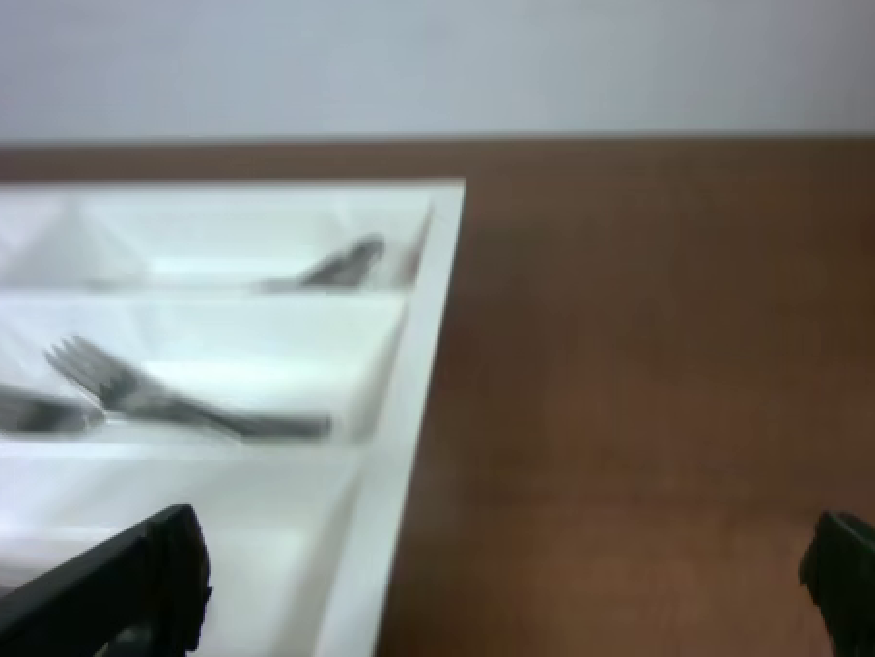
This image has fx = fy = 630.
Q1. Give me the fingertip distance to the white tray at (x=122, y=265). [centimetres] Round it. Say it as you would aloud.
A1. forty-three centimetres

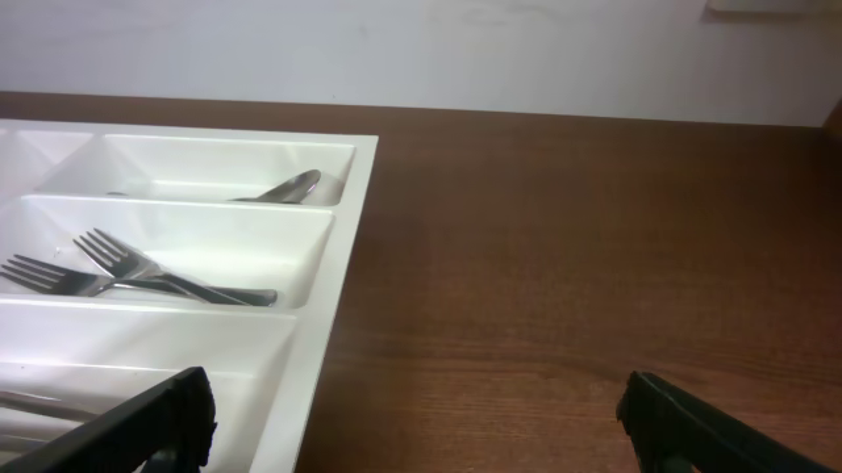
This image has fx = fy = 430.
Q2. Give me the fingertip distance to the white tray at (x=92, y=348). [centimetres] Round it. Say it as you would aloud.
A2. twenty-six centimetres

